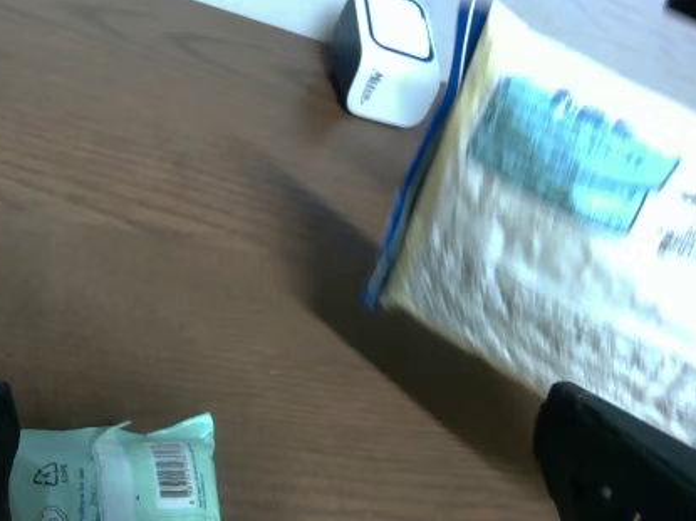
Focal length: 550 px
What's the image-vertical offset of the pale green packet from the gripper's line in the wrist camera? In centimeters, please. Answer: 9.1 down
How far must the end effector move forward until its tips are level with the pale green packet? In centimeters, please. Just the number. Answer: 6.1
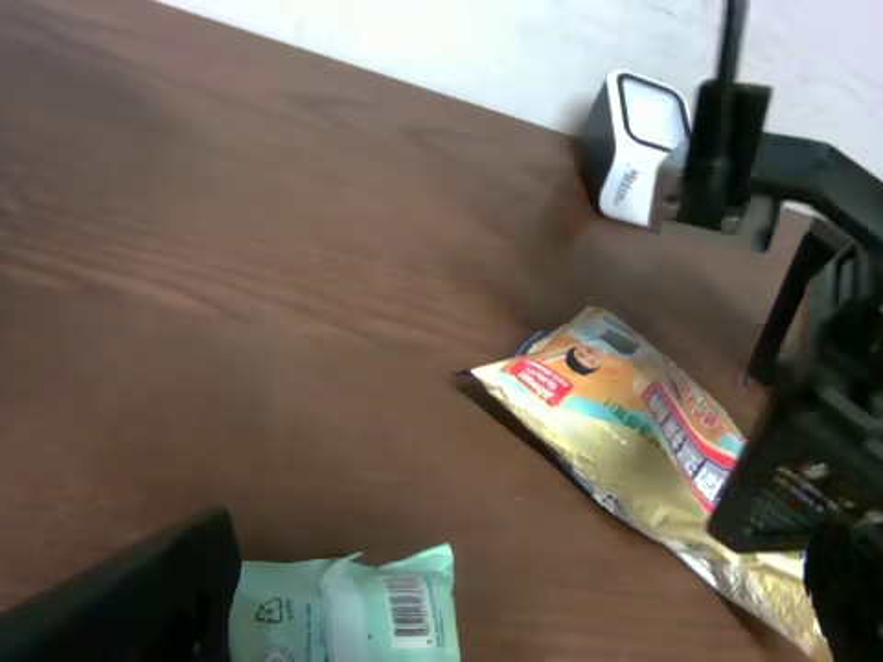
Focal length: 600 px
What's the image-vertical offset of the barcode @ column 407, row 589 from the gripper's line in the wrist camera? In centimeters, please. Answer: 10.0 down
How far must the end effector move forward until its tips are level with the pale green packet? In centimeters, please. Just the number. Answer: 6.0
